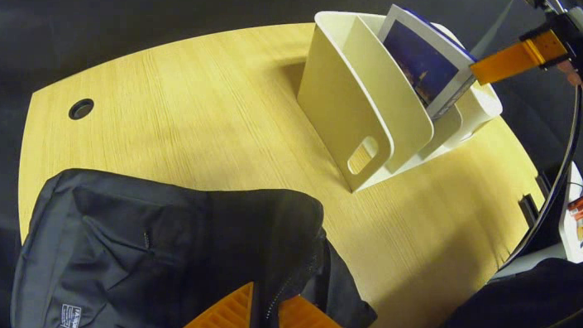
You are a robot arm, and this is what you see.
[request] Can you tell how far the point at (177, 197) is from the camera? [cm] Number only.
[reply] 30.7
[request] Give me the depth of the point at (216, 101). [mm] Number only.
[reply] 437
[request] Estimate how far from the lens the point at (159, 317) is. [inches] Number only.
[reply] 9.0
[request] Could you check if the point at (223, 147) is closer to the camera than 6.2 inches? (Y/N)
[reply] N
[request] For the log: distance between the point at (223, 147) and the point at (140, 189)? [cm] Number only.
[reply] 14.7
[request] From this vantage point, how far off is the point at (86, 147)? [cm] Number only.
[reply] 34.4
